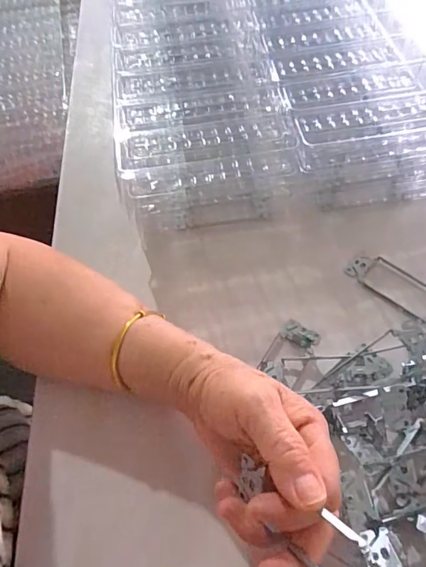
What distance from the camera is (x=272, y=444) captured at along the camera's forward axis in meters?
0.241

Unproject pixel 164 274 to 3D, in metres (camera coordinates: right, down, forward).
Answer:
(-0.046, -0.010, 0.444)

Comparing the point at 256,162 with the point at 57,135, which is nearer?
the point at 256,162

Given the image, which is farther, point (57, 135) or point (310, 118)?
point (57, 135)

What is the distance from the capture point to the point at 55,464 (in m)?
0.363

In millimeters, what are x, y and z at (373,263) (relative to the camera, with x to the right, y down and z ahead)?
(164, -20, 425)

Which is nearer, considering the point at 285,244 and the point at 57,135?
the point at 285,244

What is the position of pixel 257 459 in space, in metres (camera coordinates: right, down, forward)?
(0.028, 0.107, 0.263)

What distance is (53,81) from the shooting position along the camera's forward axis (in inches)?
28.61

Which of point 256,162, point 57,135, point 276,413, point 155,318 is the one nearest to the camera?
point 276,413

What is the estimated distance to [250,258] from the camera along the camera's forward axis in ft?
1.472

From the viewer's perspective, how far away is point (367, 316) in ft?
1.316

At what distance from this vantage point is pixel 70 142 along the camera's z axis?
579 millimetres

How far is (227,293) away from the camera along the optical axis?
1.411 ft

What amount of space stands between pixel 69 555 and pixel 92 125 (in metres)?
0.487

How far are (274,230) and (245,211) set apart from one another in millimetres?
37

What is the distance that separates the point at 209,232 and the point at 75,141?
0.243 m

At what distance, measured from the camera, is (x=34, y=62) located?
752 millimetres

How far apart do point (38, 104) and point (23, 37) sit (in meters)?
0.211

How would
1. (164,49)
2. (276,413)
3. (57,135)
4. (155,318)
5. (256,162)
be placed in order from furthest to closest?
(57,135)
(164,49)
(256,162)
(155,318)
(276,413)

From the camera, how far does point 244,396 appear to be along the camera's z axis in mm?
263

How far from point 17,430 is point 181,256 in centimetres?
23.0

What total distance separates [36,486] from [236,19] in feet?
1.857
